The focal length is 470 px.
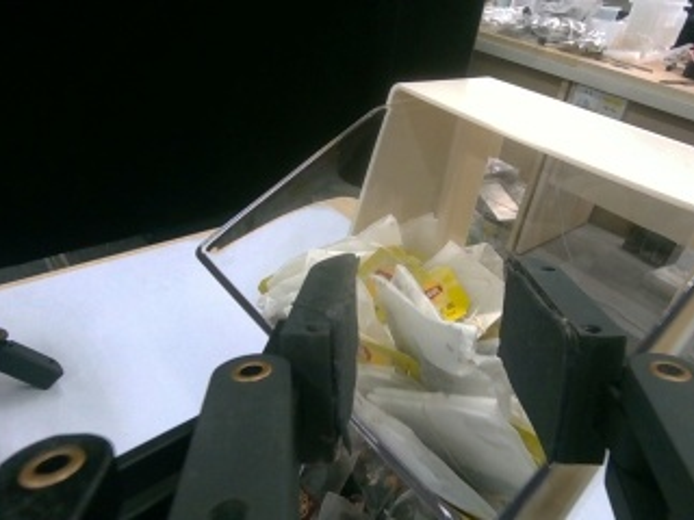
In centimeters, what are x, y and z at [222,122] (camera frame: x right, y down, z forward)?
(-30.2, -33.6, 118.0)

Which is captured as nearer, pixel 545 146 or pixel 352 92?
pixel 545 146

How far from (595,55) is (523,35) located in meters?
0.24

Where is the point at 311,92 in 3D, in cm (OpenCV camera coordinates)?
(-9.1, -44.1, 124.7)

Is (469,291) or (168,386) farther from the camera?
(168,386)

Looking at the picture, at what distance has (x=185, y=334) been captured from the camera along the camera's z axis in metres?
0.41

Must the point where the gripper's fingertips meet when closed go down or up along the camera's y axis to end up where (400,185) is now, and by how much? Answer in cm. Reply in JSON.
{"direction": "up", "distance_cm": 4.1}

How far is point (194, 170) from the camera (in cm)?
122.7

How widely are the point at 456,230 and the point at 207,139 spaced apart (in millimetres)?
1061

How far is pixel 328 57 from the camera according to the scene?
3.970ft

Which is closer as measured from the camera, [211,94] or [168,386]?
[168,386]

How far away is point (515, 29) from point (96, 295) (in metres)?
1.55

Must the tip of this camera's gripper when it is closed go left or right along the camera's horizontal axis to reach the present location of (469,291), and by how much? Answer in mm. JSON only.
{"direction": "right", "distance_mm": 32}

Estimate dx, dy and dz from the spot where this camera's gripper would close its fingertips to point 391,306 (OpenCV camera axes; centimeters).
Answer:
(-0.6, 0.7, 2.2)

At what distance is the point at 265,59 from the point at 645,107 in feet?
3.35

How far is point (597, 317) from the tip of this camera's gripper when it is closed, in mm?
45

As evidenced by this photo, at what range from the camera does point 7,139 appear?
0.95 metres

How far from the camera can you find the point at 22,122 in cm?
94.7

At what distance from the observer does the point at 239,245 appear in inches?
6.96

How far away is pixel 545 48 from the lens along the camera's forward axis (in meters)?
1.40

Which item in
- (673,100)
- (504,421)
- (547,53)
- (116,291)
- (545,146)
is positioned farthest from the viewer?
(547,53)

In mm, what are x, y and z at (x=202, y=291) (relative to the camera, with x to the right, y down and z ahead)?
(-136, 30, 462)

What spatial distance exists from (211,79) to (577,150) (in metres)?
1.09

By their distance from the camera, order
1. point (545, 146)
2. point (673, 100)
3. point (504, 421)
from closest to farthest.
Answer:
point (504, 421)
point (545, 146)
point (673, 100)

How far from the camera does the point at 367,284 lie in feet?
0.51

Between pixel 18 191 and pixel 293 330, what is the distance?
117.2cm

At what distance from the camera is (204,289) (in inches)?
18.38
